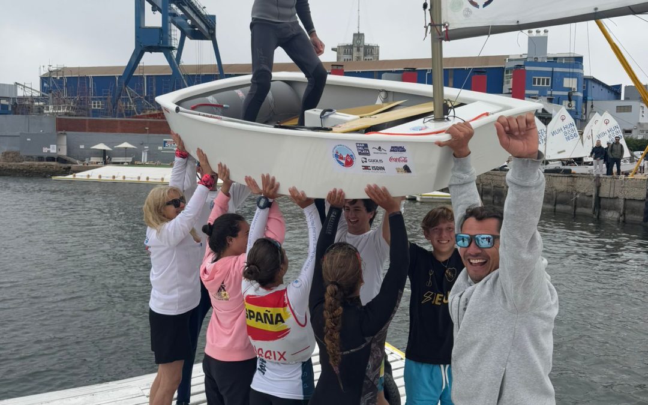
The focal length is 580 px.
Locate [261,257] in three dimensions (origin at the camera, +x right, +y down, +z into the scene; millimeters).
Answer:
(-314, 273, 2910)

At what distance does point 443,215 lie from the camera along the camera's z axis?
3.15 m

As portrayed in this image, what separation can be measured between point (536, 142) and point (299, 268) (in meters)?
12.0

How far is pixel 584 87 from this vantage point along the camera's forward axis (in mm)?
56938

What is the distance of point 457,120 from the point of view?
3.32 metres

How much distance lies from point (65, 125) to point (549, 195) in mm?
37451

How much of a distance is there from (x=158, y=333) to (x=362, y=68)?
188 ft

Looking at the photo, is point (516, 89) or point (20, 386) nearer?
point (20, 386)

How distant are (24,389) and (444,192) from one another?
2519 cm

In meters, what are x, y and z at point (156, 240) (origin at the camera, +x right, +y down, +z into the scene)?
(-1.09, 0.25, 3.78)

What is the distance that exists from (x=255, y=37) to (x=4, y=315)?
29.7 ft

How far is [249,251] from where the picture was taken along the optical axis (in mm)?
2980

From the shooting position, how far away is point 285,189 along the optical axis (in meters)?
3.25

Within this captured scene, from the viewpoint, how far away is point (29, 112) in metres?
60.9

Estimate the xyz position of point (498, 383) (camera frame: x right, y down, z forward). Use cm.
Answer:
(62, 64, 207)

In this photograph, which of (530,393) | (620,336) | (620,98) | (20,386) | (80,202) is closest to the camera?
(530,393)

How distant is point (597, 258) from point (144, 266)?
12754mm

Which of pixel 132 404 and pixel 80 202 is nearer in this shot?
pixel 132 404

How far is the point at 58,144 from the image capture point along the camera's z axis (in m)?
45.9

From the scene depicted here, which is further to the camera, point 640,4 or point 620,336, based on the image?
point 620,336

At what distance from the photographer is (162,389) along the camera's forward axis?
398 cm

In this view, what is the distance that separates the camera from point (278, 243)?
3047mm

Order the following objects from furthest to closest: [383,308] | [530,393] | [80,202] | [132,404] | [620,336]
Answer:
[80,202] → [620,336] → [132,404] → [383,308] → [530,393]
